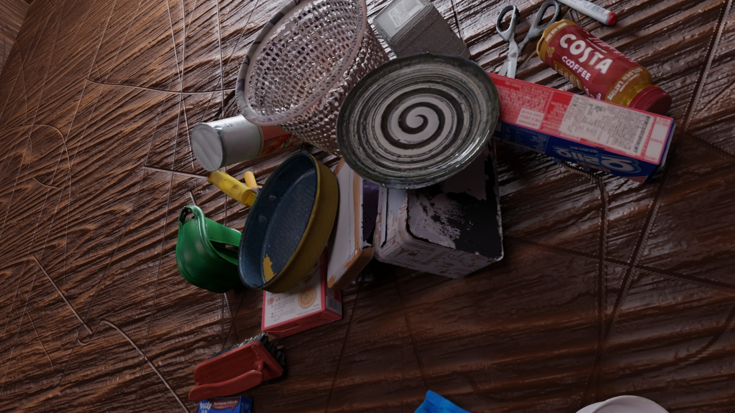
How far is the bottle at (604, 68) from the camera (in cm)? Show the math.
Opposite edges: (542, 34), (665, 113)
Real size across the view: about 17.1 cm
Size in pixels = sqrt((665 - 542)^2 + (113 - 34)^2) = 146 px
Focal length: about 530 px
Depth = focal length * real size / size in pixels = 530 * 17.1 / 146 = 62.1 cm
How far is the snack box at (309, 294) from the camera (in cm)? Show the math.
Opposite edges: (261, 317), (341, 291)
Real size across the view: about 11.9 cm
Size in pixels = sqrt((341 - 261)^2 + (317 - 291)^2) = 84 px
Depth = focal length * real size / size in pixels = 530 * 11.9 / 84 = 75.1 cm
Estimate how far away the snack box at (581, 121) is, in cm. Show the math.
Opposite edges: (499, 109), (668, 152)
Real size across the view: about 18.9 cm
Size in pixels = sqrt((668 - 499)^2 + (152 - 109)^2) = 174 px
Depth = focal length * real size / size in pixels = 530 * 18.9 / 174 = 57.6 cm
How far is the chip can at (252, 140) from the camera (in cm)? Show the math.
Opposite edges: (200, 165), (294, 136)
Real size across the view: about 15.4 cm
Size in pixels = sqrt((294 - 200)^2 + (165 - 136)^2) = 98 px
Depth = focal length * real size / size in pixels = 530 * 15.4 / 98 = 83.3 cm
